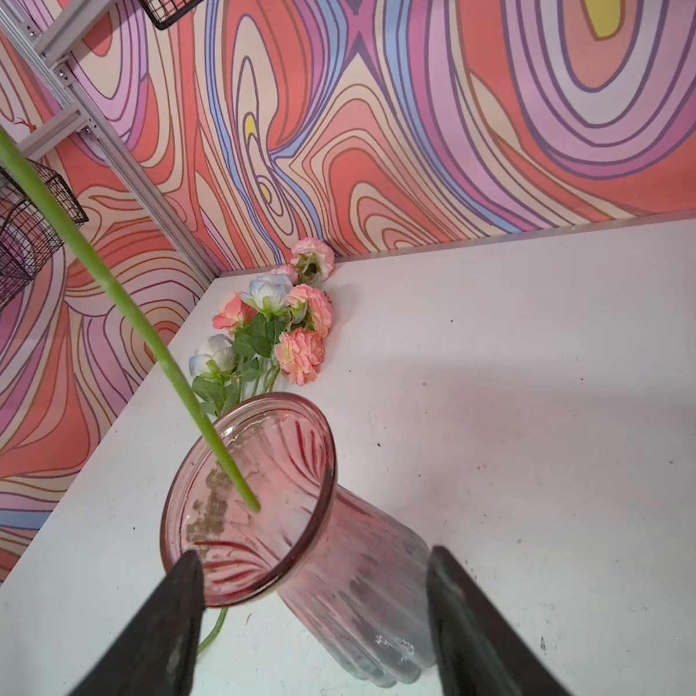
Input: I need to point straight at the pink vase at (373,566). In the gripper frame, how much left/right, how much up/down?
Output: 4.0 cm right / 11.6 cm down.
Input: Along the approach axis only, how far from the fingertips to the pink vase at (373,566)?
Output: 8.2 cm.
